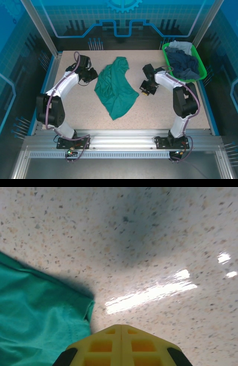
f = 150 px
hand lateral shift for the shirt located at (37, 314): Left: 7.9 centimeters.
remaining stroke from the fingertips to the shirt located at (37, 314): 3.9 centimeters.
